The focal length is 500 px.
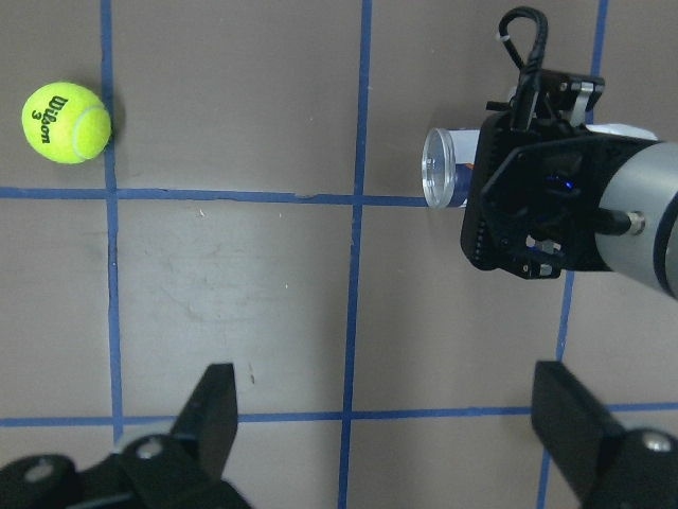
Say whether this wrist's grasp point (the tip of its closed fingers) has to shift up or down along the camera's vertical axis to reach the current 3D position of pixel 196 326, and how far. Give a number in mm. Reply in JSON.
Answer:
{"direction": "down", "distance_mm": 36}

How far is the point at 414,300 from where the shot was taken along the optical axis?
53.0 cm

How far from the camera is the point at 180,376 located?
0.514 meters

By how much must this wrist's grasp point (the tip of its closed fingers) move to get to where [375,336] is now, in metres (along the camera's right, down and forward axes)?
(0.018, 0.051, 0.373)

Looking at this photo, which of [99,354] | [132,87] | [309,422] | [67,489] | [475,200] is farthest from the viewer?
[309,422]

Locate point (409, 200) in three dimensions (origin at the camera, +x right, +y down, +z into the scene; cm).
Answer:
(6.4, -5.3, 51.1)

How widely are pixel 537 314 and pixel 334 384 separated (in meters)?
0.237

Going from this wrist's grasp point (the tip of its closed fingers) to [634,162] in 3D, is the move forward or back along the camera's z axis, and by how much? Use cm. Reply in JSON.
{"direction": "forward", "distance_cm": 8.3}

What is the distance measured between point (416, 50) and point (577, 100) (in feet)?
0.707

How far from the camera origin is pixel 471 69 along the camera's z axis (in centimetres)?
49.5

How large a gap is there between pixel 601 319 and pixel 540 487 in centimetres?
21.3

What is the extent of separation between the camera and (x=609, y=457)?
103 mm

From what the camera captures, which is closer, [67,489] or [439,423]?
[67,489]

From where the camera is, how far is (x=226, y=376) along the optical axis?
0.134 meters

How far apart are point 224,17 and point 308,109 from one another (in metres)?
0.113

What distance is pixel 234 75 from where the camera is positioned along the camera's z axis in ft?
1.544

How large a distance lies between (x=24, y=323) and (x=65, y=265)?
0.072 m

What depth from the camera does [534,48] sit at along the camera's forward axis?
29.6cm

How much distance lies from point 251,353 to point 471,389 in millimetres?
247

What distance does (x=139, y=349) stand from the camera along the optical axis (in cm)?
50.4

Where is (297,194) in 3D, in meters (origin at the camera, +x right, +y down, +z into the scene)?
(-0.051, -0.058, 0.497)

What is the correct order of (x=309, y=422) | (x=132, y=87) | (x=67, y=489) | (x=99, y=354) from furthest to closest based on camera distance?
1. (x=309, y=422)
2. (x=99, y=354)
3. (x=132, y=87)
4. (x=67, y=489)

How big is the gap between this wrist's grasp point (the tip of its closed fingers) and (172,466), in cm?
7.9

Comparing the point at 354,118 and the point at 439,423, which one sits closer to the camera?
the point at 354,118

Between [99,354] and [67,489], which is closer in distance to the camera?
[67,489]

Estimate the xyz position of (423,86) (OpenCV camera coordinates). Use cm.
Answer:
(7.5, -16.5, 49.3)

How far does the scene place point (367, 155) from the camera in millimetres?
498
